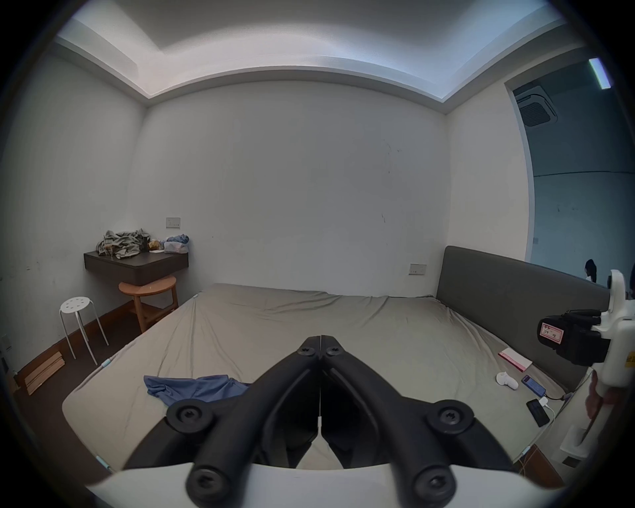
How far away does the surface at <403, 351> sit from the point where this was shot? Give it in mm. Just the number. 781
does the camera sit more than 200 mm from the shirt at pixel <195, 390>
(yes/no) Yes
Is the surface at <313, 120> farther from the camera than the surface at <173, 365>? (yes/no) Yes
